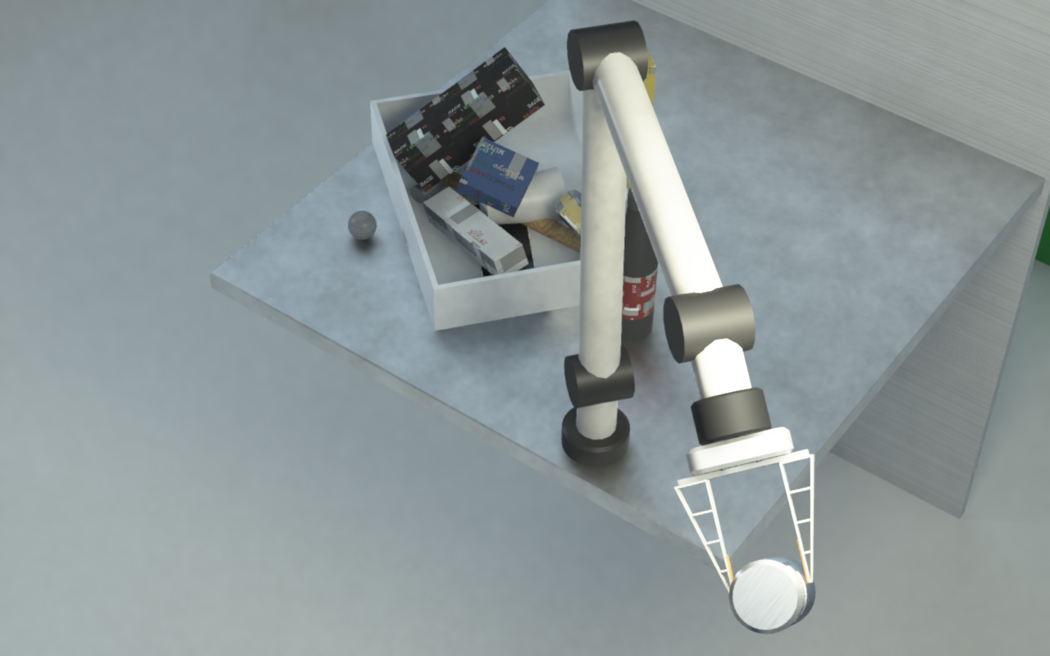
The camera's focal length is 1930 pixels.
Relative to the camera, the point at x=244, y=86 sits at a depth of 13.5 feet.
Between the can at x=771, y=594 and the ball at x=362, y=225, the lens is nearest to the can.
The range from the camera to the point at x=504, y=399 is 8.1 feet.
